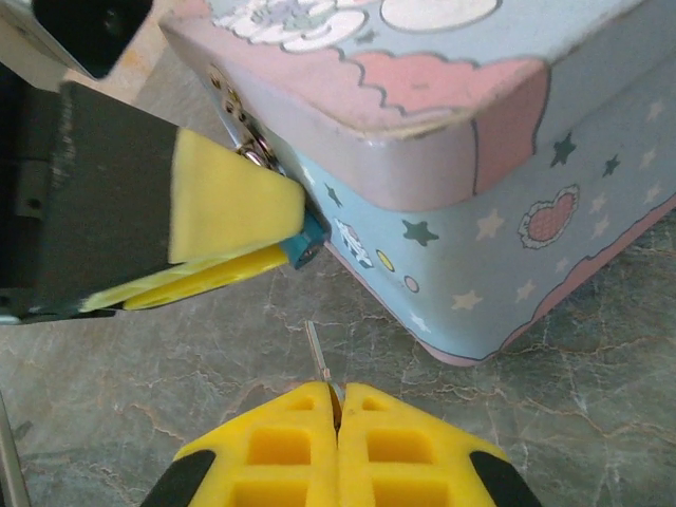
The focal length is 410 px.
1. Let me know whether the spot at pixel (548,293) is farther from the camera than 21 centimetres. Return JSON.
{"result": false}
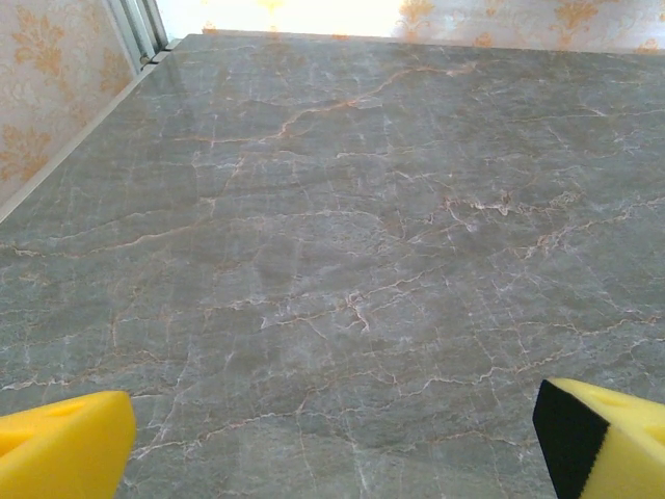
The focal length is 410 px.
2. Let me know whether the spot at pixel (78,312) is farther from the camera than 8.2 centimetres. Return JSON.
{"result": true}
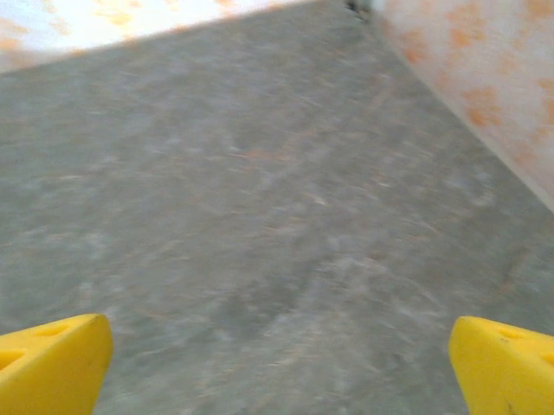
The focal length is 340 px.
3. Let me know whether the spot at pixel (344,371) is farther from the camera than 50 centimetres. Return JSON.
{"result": false}
